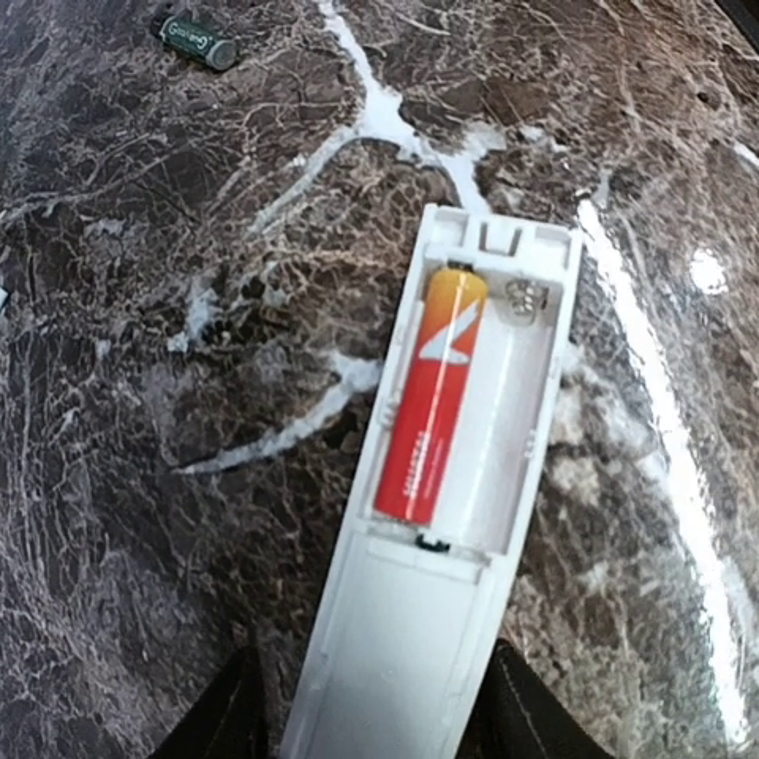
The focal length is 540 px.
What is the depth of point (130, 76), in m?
0.156
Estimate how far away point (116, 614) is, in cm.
11.6
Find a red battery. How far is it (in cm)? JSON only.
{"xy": [457, 293], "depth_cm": 8.9}
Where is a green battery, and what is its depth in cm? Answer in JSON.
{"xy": [190, 38], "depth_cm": 14.0}
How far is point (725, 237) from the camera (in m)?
0.100
